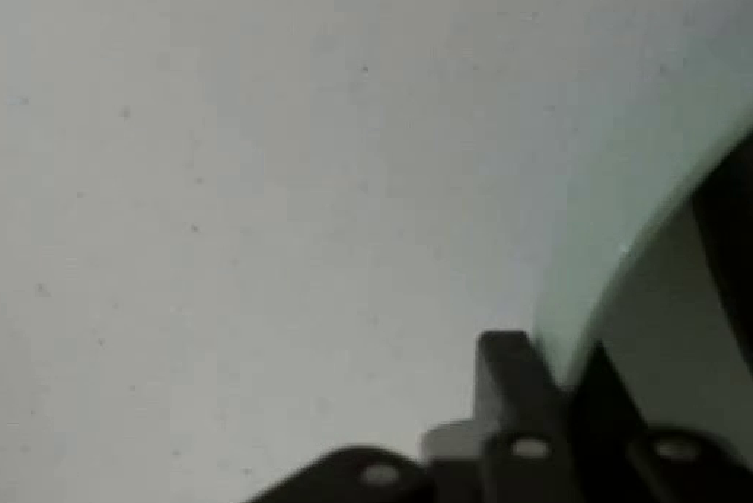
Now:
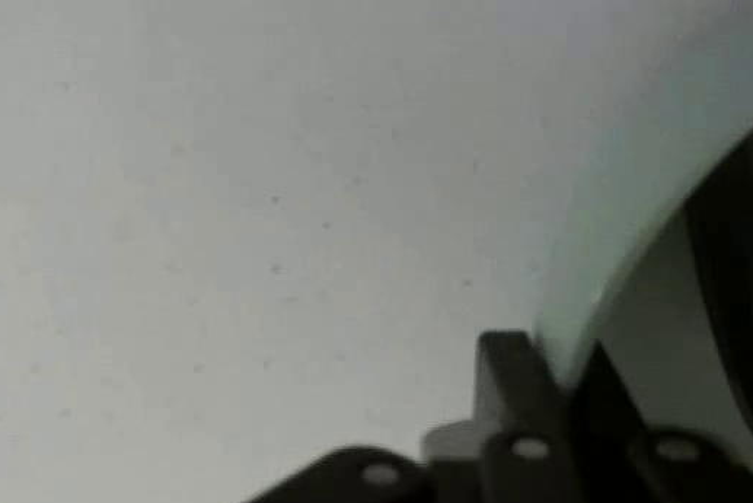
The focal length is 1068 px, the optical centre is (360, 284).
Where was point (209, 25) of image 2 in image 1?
out of view
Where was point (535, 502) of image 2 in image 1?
on the gripper
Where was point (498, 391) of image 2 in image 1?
on the gripper
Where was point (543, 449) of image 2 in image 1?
on the gripper
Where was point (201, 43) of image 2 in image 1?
out of view
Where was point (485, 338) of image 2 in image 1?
on the gripper
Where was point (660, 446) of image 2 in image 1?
on the gripper
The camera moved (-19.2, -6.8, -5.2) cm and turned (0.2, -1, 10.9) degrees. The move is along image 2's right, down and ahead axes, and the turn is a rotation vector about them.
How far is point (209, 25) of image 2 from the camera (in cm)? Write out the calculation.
Same point in image 1: out of view, so can't triangulate
Estimated depth ≈ 19.9 cm
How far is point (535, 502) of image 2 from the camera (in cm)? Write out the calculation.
Same point in image 1: it moves with the camera, so can't triangulate
Estimated depth ≈ 11.4 cm
